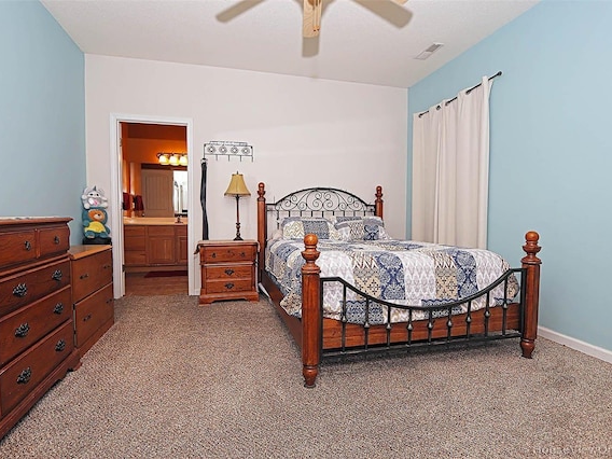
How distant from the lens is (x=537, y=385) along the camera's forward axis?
1.90 m

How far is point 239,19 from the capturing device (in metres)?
2.94

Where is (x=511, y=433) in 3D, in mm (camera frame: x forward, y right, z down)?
(1487, 899, 894)

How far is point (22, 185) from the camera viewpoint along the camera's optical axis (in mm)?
2506

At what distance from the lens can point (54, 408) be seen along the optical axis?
5.40 ft

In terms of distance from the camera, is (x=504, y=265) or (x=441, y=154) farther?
(x=441, y=154)

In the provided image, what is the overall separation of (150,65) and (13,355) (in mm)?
3337

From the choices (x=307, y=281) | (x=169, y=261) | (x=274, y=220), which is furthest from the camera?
(x=169, y=261)

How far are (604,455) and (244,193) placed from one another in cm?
332

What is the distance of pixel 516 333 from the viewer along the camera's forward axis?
2.34 meters

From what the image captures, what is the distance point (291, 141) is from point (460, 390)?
3.24 m

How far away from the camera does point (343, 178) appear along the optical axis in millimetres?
4394

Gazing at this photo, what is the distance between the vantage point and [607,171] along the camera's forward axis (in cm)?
226

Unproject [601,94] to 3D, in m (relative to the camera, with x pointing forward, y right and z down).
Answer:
(2.29, 1.99, -0.91)

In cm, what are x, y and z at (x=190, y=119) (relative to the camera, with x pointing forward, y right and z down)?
(389, -134, -127)

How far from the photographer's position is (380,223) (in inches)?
153

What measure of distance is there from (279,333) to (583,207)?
2405 millimetres

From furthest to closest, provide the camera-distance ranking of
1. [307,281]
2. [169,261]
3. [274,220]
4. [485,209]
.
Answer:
[169,261] > [274,220] > [485,209] > [307,281]

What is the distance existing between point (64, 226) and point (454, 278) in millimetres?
2429

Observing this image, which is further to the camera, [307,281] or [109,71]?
[109,71]

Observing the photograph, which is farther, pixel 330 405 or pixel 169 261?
pixel 169 261

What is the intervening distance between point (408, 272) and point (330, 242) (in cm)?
126

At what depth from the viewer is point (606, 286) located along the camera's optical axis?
2.29 m
